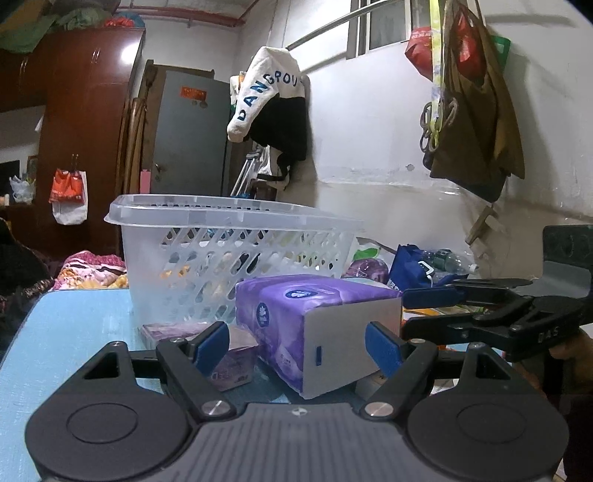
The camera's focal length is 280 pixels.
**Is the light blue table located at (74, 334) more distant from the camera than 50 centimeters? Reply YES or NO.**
NO

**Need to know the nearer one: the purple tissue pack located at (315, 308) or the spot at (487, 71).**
the purple tissue pack located at (315, 308)

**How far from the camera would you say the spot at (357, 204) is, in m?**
1.191 meters

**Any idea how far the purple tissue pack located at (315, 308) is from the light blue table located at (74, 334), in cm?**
24.4 centimeters

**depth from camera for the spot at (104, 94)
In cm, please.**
153.8 centimeters

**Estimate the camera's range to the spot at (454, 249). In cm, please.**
82.2 centimeters

